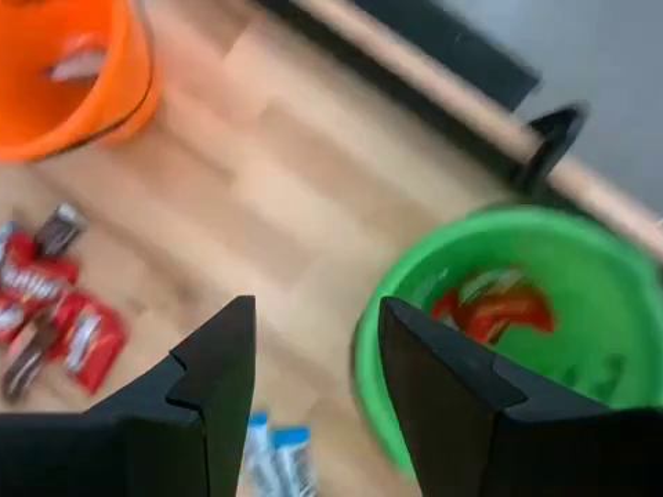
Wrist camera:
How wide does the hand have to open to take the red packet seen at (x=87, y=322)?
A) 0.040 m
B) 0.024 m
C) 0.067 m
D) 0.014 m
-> C)
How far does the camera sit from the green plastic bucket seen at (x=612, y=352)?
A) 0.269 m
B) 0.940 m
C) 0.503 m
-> A)
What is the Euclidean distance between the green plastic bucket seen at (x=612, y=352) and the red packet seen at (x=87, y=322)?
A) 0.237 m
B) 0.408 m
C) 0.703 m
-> B)
